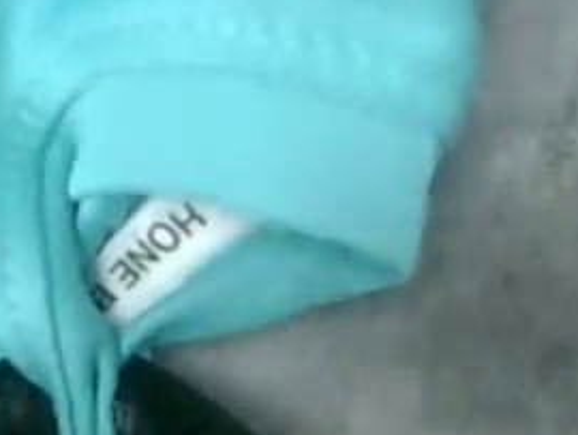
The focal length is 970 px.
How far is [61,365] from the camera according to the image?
115mm

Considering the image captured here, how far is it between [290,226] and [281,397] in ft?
0.10

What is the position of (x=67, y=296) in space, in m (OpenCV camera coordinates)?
(-0.027, 0.010, 0.116)

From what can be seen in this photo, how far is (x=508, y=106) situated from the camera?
0.393ft

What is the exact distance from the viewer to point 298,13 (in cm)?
10.9

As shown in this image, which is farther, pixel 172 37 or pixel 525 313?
pixel 525 313

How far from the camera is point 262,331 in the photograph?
0.12m

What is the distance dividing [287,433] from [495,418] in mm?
28

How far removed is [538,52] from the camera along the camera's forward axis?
0.386 feet

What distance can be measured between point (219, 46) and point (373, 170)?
22 mm

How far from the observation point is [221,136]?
4.38 inches

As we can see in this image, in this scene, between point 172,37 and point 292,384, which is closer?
point 172,37

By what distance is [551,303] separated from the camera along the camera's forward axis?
130 mm

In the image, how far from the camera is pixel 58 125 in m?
0.11

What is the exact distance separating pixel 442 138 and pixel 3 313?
0.183ft

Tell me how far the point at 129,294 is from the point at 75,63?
2.9 cm

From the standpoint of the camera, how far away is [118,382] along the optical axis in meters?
0.12

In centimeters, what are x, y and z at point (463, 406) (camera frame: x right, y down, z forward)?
(2.3, 2.5, 13.4)

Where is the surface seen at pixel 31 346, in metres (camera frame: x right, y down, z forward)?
(-0.031, 0.016, 0.115)
